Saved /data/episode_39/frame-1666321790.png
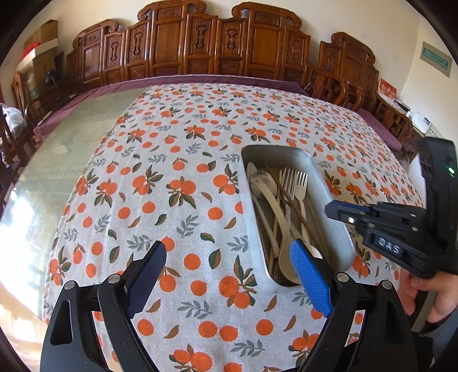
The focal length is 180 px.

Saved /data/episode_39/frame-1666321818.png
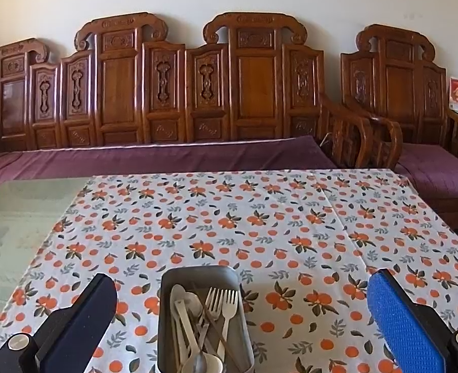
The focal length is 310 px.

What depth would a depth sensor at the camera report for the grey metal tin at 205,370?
36.7 centimeters
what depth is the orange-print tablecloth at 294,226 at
69.7 centimeters
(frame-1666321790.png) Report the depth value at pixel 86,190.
24.9 centimeters
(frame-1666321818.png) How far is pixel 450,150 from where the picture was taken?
147.7 centimeters
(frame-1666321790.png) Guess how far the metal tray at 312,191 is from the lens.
26.7 centimeters
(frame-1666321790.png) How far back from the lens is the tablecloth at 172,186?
27.2 centimeters
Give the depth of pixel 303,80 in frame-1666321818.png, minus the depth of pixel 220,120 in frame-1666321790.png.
109.3 centimeters
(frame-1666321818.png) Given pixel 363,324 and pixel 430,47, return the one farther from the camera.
pixel 430,47
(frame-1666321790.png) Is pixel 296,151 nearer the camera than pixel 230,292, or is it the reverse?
pixel 230,292
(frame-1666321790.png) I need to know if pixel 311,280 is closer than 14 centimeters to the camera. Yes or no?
yes
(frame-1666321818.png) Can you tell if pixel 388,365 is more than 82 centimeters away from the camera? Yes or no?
no
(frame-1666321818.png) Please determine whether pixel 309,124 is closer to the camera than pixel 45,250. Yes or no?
no
